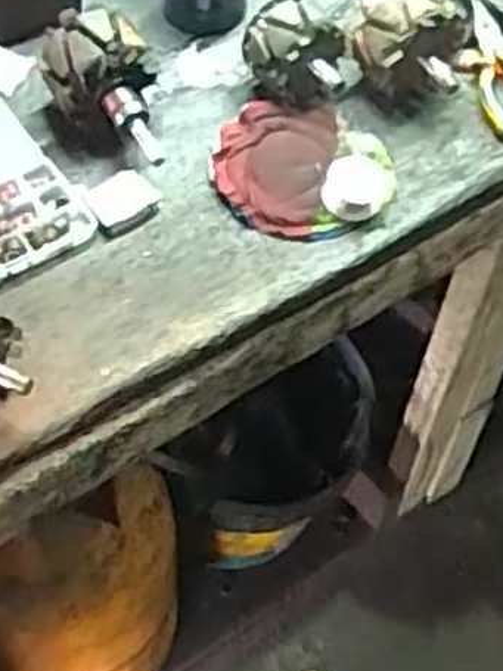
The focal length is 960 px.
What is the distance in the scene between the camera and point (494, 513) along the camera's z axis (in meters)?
1.800

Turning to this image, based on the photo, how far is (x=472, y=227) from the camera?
1.002 metres

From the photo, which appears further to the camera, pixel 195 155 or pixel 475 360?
pixel 475 360

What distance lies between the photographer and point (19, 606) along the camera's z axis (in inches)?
41.33

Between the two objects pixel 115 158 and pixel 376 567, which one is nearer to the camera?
pixel 115 158

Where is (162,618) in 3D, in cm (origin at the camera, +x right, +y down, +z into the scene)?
(-11.2, 35.4, 119.7)

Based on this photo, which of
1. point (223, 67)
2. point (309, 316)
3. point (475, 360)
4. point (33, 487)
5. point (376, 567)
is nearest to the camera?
point (33, 487)

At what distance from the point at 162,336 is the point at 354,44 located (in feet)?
1.248

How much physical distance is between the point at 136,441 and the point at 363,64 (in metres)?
0.459

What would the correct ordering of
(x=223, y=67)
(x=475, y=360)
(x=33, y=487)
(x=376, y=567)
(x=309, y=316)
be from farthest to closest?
1. (x=376, y=567)
2. (x=475, y=360)
3. (x=223, y=67)
4. (x=309, y=316)
5. (x=33, y=487)

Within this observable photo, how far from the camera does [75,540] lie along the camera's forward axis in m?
1.058

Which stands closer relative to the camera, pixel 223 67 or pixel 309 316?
pixel 309 316

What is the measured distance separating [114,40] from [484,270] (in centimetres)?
48.8

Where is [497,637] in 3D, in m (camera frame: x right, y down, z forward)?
(0.406, 0.504, 1.653)

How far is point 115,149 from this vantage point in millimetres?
956

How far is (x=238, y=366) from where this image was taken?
86.7 cm

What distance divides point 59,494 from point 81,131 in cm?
37.1

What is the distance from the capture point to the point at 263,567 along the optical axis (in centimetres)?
153.8

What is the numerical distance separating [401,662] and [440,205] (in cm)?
92.3

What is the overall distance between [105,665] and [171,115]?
645 mm

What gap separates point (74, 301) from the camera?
33.60 inches

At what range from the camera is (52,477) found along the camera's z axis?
2.572 feet

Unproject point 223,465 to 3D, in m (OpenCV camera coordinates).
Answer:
(-0.038, 0.169, 1.255)
